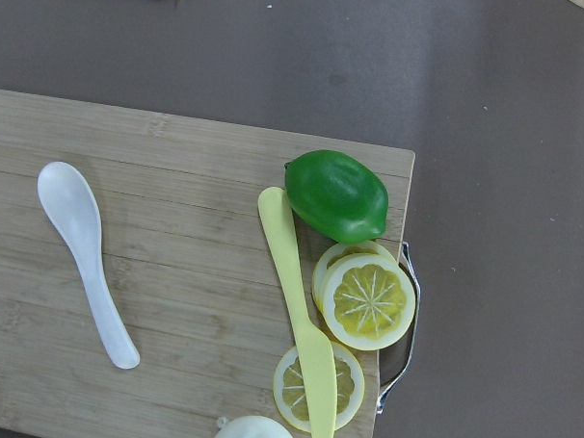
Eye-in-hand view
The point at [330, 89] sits 34 centimeters from the camera.
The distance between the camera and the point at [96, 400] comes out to 30 centimeters.
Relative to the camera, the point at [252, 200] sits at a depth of 31 centimeters.
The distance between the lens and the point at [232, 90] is 34 centimeters.
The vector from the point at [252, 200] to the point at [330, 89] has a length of 10 centimeters.
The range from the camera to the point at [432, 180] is 32 centimeters.
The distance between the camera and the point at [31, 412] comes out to 31 centimeters.
